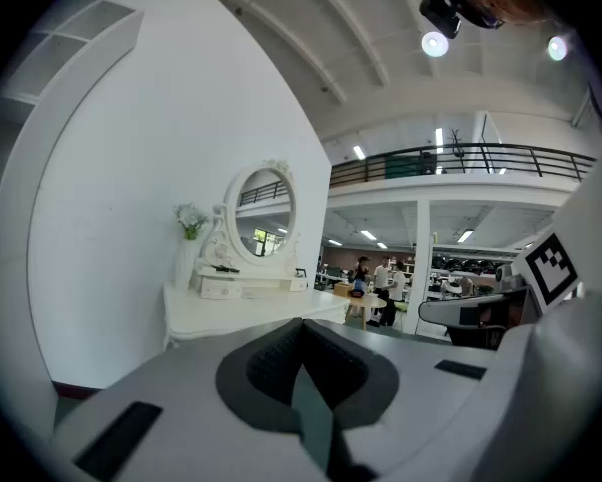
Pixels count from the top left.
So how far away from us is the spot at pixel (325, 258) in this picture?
approximately 604.3 cm
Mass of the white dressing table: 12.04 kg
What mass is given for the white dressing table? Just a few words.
12.04 kg
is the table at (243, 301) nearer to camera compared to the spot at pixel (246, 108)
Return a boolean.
true
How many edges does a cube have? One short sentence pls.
A cube has 12 edges.
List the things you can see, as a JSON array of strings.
["white dressing table", "oval mirror", "vase with flowers", "black and white square marker", "people", "round table", "mezzanine railing", "ceiling lights", "black gripper fingers"]
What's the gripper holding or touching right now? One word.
Nothing
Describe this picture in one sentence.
A fisheye wrist-camera view shows a white dressing table with an oval mirror against a white wall, with people and a railed mezzanine in a large open workspace behind.
